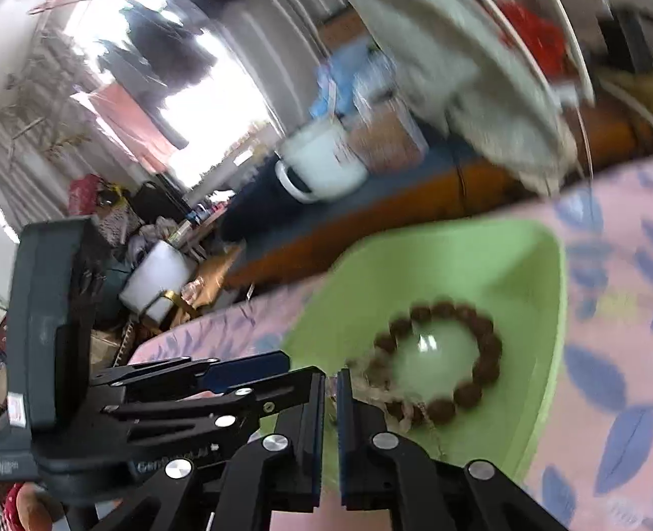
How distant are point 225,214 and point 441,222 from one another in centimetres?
32.0

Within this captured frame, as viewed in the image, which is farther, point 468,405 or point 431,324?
point 431,324

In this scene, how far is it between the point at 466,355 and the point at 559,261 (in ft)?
0.269

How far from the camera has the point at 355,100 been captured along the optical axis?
32.8cm

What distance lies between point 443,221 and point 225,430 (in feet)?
0.899

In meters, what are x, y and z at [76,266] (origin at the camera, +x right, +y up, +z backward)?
(-0.099, 0.004, -0.093)

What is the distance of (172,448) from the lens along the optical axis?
78 millimetres

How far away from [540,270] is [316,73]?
1.374 meters

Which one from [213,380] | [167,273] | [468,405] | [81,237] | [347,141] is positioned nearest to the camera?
[81,237]

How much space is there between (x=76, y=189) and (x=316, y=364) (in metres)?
2.691

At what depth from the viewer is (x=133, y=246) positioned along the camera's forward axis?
69.30 inches

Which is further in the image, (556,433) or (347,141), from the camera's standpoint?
(347,141)

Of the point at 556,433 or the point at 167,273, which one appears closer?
the point at 556,433

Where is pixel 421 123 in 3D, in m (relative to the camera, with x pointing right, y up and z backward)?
(0.104, 0.162, -0.310)

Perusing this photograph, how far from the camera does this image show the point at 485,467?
0.059 m

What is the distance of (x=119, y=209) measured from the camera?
2.088 m

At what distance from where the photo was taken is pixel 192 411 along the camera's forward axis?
0.104 meters

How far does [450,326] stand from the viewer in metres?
0.193

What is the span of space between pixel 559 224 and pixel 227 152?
1.969 m

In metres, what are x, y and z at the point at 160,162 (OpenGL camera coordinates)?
(-0.953, 0.624, -1.540)

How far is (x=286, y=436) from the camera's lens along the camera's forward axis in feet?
0.263

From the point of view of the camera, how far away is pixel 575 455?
88 mm

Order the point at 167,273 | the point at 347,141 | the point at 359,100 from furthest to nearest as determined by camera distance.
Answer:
1. the point at 167,273
2. the point at 347,141
3. the point at 359,100
